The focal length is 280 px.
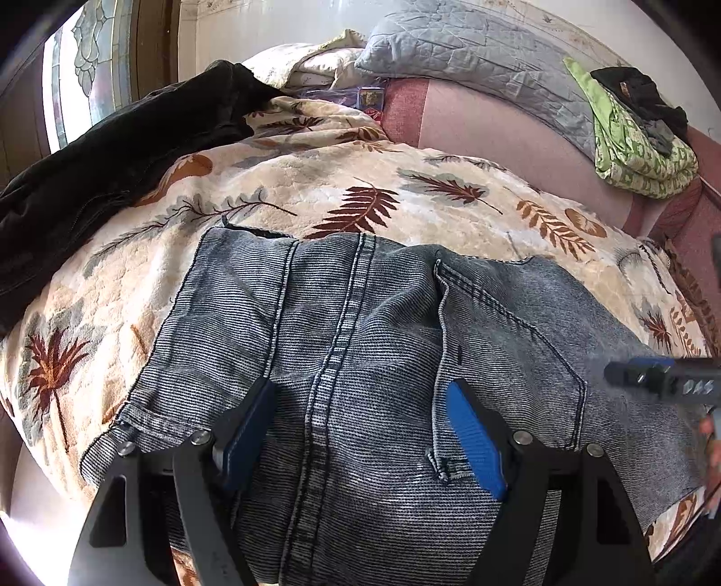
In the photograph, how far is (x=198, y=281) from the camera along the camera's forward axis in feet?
0.46

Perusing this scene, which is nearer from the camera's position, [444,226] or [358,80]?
[444,226]

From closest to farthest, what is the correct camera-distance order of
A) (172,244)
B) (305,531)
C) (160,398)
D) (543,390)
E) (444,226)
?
(305,531) → (160,398) → (543,390) → (172,244) → (444,226)

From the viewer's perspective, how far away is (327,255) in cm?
14.8

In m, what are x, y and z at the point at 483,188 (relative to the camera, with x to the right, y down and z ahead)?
(0.195, -0.191, 0.375)

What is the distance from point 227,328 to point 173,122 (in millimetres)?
364

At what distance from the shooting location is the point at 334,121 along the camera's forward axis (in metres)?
0.47

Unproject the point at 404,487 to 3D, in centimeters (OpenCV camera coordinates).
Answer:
(1.7, 6.5, 8.5)

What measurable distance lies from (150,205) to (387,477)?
14.11 inches

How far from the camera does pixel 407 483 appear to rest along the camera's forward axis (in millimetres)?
86

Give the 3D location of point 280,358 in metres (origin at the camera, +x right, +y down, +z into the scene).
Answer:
(-0.035, 0.021, 0.118)

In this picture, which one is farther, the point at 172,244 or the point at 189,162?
the point at 189,162

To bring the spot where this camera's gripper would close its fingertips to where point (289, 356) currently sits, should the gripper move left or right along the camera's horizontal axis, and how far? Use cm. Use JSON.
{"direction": "left", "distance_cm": 3.1}

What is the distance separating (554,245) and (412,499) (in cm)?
35.7

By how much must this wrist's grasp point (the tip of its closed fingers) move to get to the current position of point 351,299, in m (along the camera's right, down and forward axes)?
(-0.004, -0.040, 0.003)

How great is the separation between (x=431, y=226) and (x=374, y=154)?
233 mm

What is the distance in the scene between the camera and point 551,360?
0.496 ft

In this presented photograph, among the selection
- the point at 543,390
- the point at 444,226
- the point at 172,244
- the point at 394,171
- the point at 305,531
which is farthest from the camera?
the point at 394,171

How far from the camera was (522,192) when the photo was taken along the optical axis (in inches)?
15.78

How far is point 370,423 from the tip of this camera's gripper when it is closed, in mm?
34

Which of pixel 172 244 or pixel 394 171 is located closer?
pixel 172 244

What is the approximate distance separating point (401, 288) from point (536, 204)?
40.4cm

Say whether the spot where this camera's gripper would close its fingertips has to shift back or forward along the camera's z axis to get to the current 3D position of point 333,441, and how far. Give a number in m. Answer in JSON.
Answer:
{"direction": "back", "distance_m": 0.036}

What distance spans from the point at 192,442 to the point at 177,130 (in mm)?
420

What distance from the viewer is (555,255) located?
27.9cm

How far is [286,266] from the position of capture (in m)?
0.14

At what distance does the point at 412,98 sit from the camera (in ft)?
1.56
